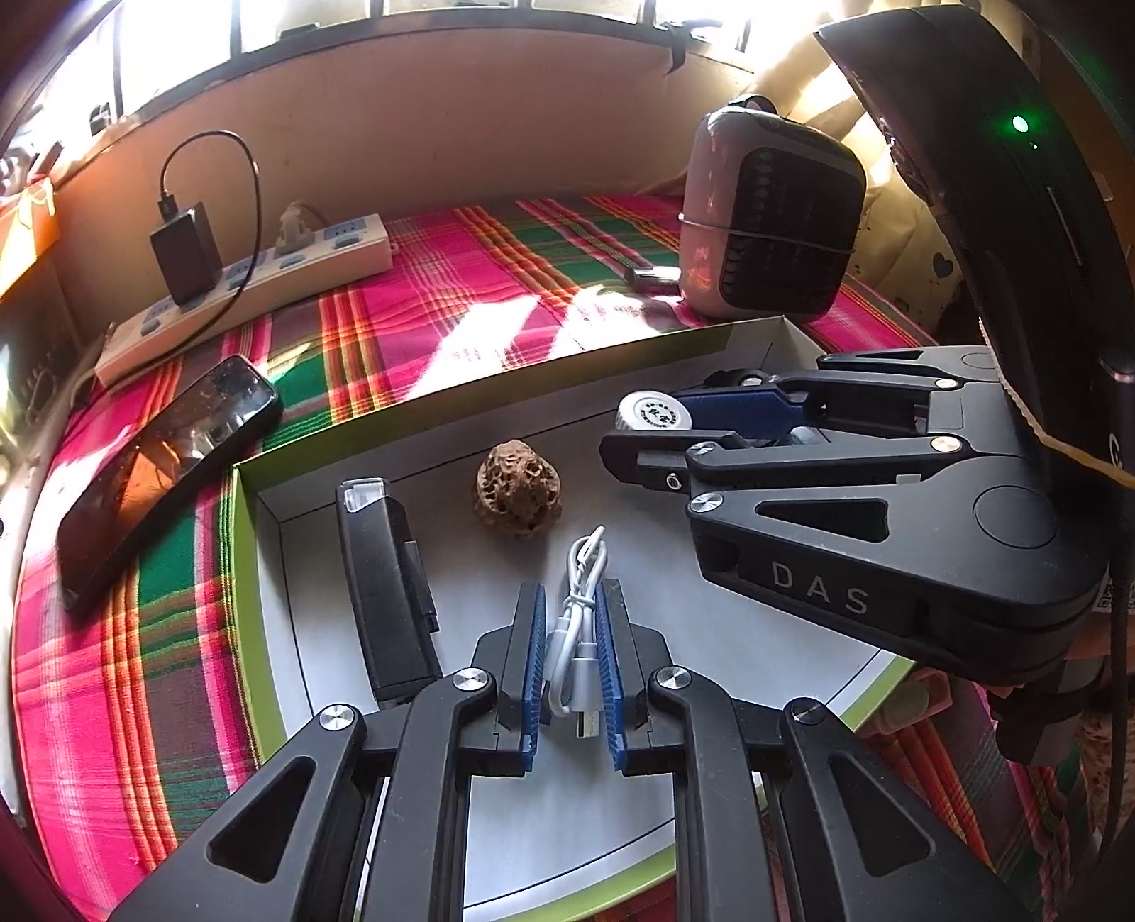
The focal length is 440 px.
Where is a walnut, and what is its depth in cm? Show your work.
Location: (518, 484)
Endpoints: (518, 440), (518, 535)
Size in the image = 535 - 440 = 95 px
True size ~ 2.8 cm
Distance from the camera = focal length * true size / size in the image = 440 * 2.8 / 95 = 13.0 cm
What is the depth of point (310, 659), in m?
0.110
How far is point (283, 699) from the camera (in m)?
0.087
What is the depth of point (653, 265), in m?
0.287
